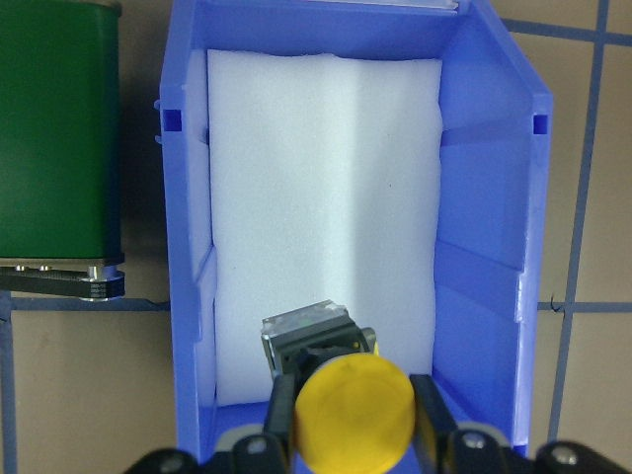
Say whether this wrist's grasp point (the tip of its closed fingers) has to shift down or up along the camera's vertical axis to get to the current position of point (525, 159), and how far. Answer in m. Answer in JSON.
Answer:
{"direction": "up", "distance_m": 0.100}

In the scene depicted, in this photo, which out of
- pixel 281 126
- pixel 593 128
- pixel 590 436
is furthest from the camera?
pixel 590 436

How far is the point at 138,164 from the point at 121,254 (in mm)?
81

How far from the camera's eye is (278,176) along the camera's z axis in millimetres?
335

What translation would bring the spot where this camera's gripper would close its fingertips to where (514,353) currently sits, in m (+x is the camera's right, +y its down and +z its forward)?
(0.105, 0.011, 0.111)

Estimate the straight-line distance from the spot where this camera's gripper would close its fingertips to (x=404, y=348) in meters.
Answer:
0.219

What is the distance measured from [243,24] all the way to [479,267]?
0.220m

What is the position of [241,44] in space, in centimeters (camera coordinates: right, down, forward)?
(-5.3, -13.2, 31.5)

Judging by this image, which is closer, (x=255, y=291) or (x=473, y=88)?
(x=473, y=88)

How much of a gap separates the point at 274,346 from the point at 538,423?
37.5 cm

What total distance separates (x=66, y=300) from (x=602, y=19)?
49.8cm

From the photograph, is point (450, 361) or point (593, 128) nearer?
point (450, 361)

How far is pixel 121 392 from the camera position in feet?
1.227

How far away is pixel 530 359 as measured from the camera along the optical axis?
0.270 metres

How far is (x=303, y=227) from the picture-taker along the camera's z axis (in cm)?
34.3

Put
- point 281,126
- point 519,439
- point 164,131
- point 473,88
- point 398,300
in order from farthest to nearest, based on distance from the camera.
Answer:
point 398,300
point 281,126
point 473,88
point 519,439
point 164,131

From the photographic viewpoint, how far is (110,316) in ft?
1.192

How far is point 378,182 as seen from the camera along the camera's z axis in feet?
1.139

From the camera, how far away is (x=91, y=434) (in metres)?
0.375

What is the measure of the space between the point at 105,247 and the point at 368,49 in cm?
22.3

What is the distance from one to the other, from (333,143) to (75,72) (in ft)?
0.560

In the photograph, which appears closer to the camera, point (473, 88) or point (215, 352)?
point (473, 88)

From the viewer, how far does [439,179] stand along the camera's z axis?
0.354 metres

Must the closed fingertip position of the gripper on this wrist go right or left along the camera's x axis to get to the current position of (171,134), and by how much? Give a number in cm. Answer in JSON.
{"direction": "left", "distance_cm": 8.1}

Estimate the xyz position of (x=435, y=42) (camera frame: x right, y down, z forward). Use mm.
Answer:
(84, -138, 327)

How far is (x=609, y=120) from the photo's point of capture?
402mm

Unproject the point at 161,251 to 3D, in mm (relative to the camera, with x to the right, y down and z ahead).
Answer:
(-122, 11, 360)
